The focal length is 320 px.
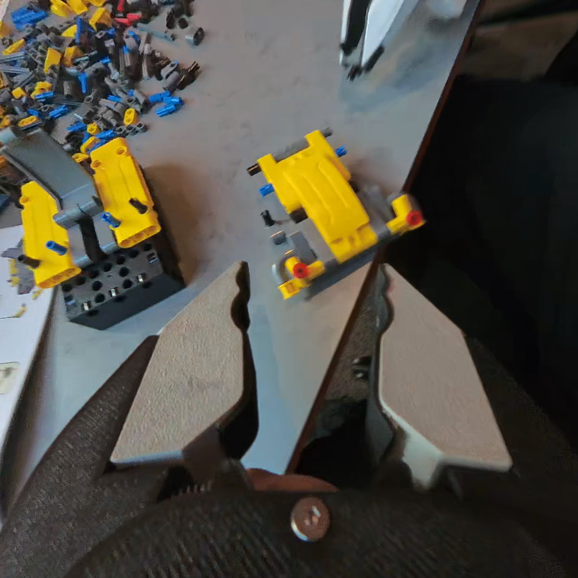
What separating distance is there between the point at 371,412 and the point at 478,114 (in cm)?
36.6

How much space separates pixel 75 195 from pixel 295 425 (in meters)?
0.177

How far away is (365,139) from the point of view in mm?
206

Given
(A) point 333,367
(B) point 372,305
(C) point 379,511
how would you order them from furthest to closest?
(B) point 372,305
(A) point 333,367
(C) point 379,511

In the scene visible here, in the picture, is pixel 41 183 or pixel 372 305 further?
pixel 372 305

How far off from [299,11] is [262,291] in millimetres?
236

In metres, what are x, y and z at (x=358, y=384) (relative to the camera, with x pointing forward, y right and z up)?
(0.780, 0.180, -0.243)

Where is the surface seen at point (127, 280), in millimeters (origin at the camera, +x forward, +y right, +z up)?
(180, -85, 4)

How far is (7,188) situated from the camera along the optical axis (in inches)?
10.08

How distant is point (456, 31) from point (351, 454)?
0.318 m

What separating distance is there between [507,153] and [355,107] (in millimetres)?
185

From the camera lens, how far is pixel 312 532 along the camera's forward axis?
0.049m

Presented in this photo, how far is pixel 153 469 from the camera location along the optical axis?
0.062 meters

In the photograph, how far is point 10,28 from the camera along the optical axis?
343 mm

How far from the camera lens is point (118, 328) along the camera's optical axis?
0.199 metres

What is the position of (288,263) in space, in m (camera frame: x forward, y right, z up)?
(0.165, 0.001, 0.012)

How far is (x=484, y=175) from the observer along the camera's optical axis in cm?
31.2

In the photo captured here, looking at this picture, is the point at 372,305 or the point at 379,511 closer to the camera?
the point at 379,511

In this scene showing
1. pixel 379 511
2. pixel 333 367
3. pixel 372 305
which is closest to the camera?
pixel 379 511

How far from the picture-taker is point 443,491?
0.195ft

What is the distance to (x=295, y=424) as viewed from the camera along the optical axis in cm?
15.7

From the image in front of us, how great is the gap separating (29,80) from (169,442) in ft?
1.175

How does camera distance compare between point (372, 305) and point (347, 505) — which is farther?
point (372, 305)
